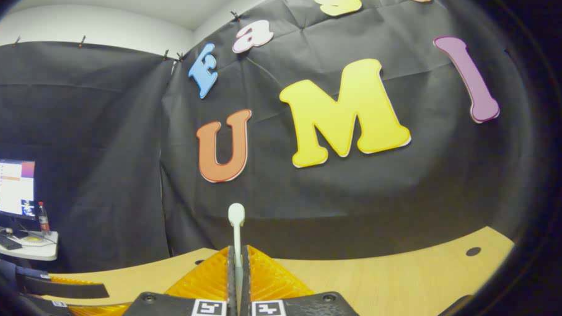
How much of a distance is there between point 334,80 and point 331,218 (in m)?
0.47

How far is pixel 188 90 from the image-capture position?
1.08 m

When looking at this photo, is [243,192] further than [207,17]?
No

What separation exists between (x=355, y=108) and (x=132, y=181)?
3.667ft

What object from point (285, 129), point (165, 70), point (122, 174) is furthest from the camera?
point (165, 70)

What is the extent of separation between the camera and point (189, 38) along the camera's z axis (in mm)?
1738

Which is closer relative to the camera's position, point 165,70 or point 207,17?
point 165,70

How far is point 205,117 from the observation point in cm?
93.1

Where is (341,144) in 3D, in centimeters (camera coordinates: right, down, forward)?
(17.4, -4.4, 54.9)

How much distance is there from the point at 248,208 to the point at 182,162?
0.53 m

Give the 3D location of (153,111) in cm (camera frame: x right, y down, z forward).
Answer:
(-81.7, -35.2, 107.3)

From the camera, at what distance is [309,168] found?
0.59 meters

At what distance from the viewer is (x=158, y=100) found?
1120mm

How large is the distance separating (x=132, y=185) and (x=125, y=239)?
0.35 m

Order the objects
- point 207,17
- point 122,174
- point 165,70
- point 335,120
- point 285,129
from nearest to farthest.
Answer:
point 335,120 < point 285,129 < point 122,174 < point 165,70 < point 207,17

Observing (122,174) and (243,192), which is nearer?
(243,192)

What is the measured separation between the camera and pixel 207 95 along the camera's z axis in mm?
963

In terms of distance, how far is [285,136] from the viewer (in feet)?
2.17

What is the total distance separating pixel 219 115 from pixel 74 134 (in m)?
0.86

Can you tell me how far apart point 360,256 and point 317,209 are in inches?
8.66

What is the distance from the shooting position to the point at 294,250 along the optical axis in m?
0.58

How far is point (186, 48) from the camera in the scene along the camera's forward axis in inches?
66.00

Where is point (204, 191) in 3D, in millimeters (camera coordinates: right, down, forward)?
(-337, 174, 834)
